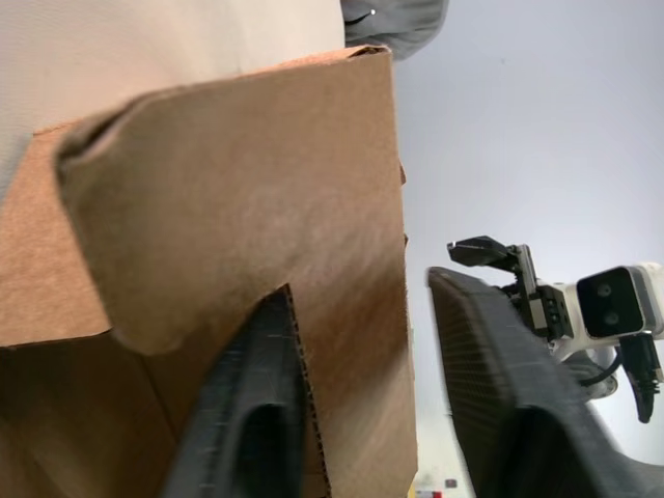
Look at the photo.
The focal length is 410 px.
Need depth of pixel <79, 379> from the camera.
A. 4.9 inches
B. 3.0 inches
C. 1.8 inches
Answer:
B
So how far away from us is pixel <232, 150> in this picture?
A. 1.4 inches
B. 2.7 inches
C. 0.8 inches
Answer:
B
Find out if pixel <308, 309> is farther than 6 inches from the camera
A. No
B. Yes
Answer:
A
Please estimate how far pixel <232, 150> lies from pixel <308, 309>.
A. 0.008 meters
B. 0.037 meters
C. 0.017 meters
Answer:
B
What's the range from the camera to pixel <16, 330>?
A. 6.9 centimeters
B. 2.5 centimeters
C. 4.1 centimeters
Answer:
A
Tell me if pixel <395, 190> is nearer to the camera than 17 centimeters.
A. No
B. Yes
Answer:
B
